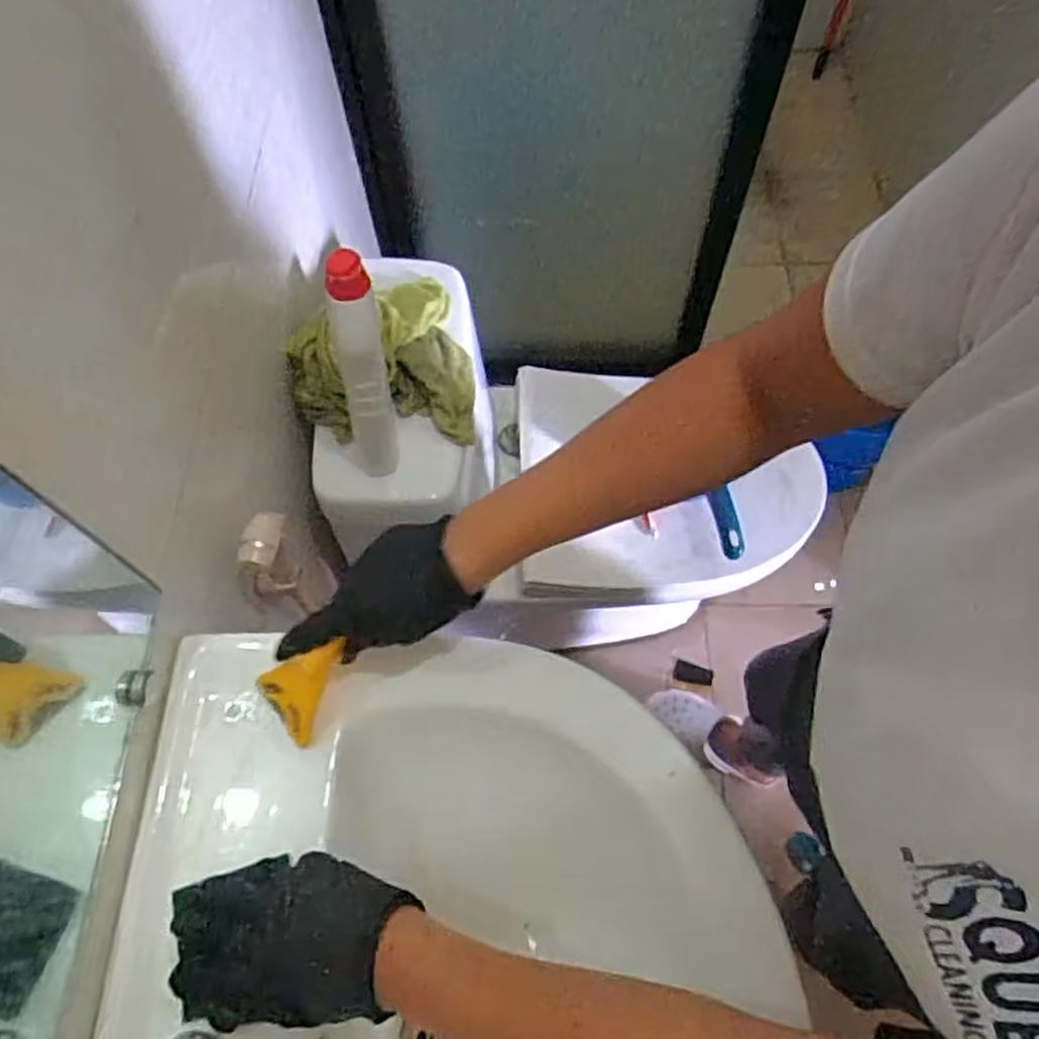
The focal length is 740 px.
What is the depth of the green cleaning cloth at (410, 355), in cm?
83.3
